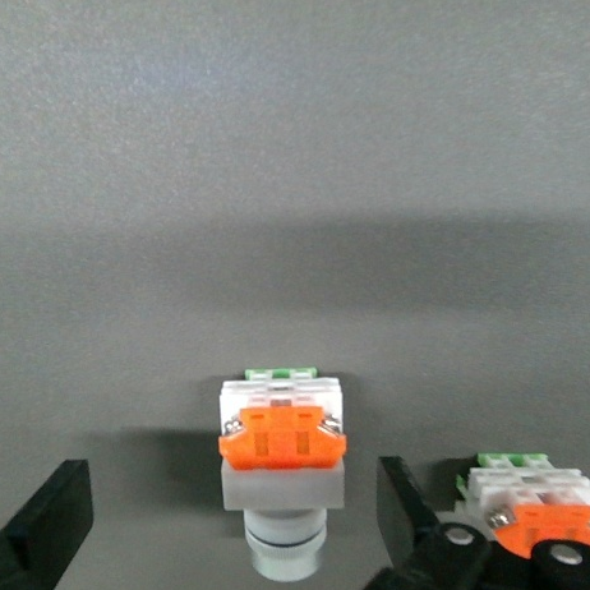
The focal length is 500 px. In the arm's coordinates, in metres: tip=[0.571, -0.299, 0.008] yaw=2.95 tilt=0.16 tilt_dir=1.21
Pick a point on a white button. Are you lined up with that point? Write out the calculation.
White button: pixel (281, 468)
Going straight down, the gripper lands at: (235, 491)
Offset right in the image: about 0.015 m
Offset up in the image: about 0.018 m
Image right, in the arm's axes = (cos(yaw), sin(yaw)) = (cos(2.95), sin(2.95)) = (-0.982, 0.190)
Image up, in the arm's axes = (-sin(yaw), cos(yaw)) = (-0.190, -0.982)
Move = offset right * image right + offset up * image up = 0.015 * (-0.982, 0.190) + 0.018 * (-0.190, -0.982) = (-0.018, -0.015) m
Goal = tip + move = (0.571, -0.299) + (-0.018, -0.015) = (0.553, -0.314) m
Length of the move = sqrt((-0.018)^2 + (-0.015)^2) = 0.023 m
Lined up (within 0.02 m)? 0.023 >= 0.02, so no
